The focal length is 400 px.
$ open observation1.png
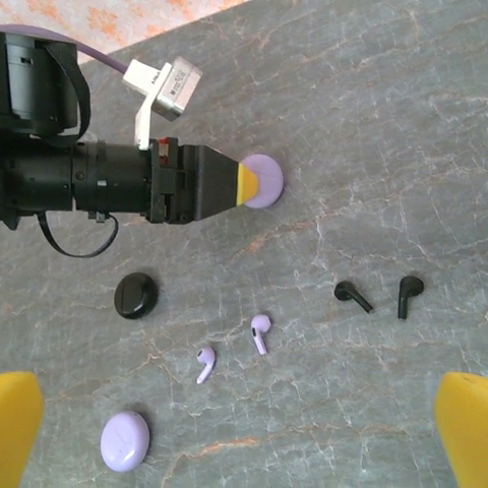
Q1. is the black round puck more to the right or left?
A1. left

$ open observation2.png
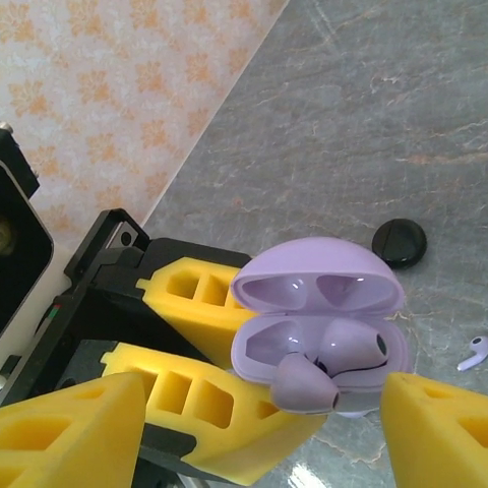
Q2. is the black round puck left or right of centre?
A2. right

